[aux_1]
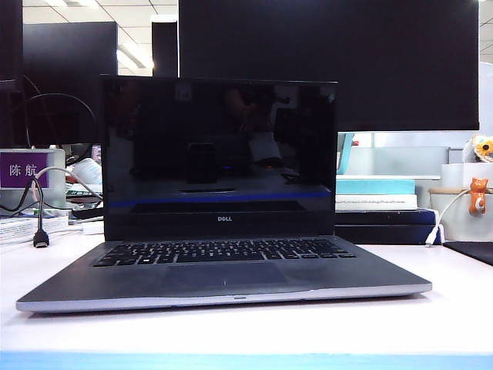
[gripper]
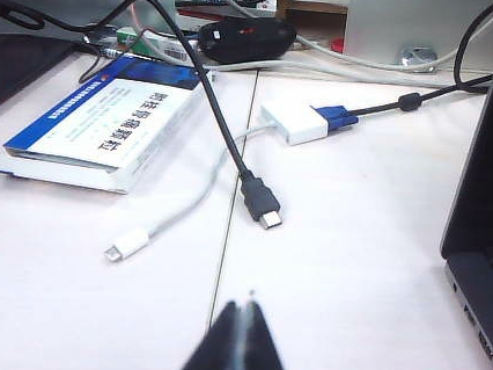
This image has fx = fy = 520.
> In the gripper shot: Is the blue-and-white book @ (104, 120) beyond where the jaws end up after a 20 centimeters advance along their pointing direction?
yes
